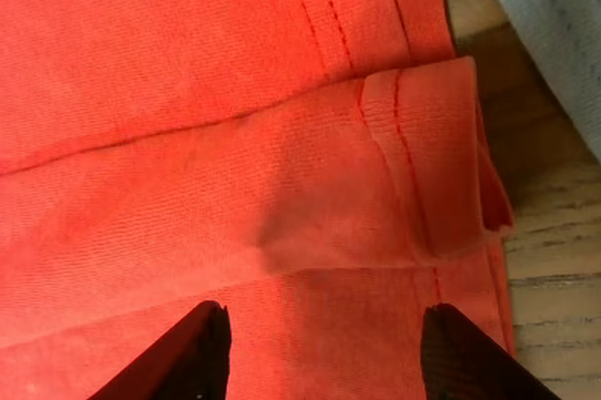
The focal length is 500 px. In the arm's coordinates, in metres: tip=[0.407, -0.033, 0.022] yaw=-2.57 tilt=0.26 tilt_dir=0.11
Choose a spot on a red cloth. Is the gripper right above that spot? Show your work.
Red cloth: pixel (141, 140)
Going straight down, the gripper lands at: (344, 271)
Gap right in the picture ≈ -0.054 m
Gap up in the picture ≈ 0.024 m
Picture right, in the arm's axes = (cos(yaw), sin(yaw)) = (cos(-2.57), sin(-2.57)) = (-0.841, -0.541)
Picture up, in the arm's axes = (-sin(yaw), cos(yaw)) = (0.541, -0.841)
Move = gap right * picture right + gap up * picture up = -0.054 * (-0.841, -0.541) + 0.024 * (0.541, -0.841) = (0.058, 0.009) m
New position = tip + move = (0.407, -0.033) + (0.058, 0.009) = (0.465, -0.024) m
Distance to move = sqrt(0.058^2 + 0.009^2) = 0.059 m
Lined up (within 0.02 m)? 0.059 >= 0.02, so no
